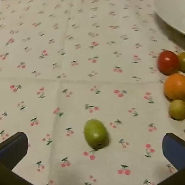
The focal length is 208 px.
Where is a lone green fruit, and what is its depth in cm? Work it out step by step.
Location: (97, 133)
Opposite edges: (85, 139), (106, 129)
Size in the image = sqrt((106 - 85)^2 + (139 - 129)^2) = 23 px
Real size: about 2.7 cm
Depth = focal length * real size / size in the image = 208 * 2.7 / 23 = 24.4 cm
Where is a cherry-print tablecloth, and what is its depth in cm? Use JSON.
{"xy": [56, 71], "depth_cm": 31.1}
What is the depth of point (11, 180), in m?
0.067
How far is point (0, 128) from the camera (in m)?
0.247
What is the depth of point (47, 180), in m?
0.210
